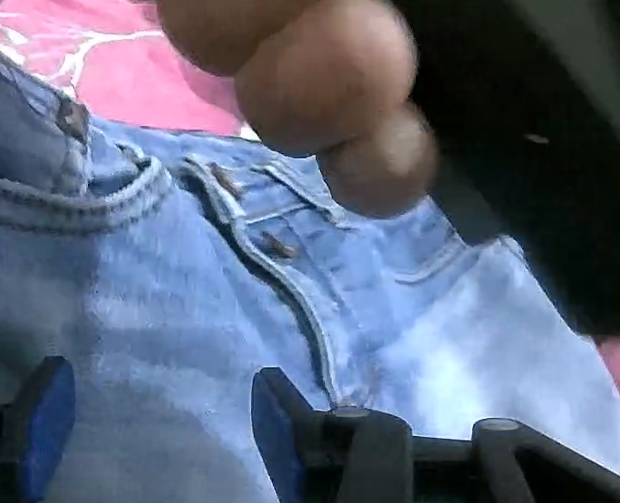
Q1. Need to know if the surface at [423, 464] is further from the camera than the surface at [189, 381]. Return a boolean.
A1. false

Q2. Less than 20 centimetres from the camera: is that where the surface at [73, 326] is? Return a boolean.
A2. true

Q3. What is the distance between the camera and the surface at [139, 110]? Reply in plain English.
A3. From the viewpoint of this photo, the surface at [139, 110] is 29.7 centimetres away.

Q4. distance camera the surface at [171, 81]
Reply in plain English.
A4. Along the camera's viewing axis, the surface at [171, 81] is 34.1 centimetres out.

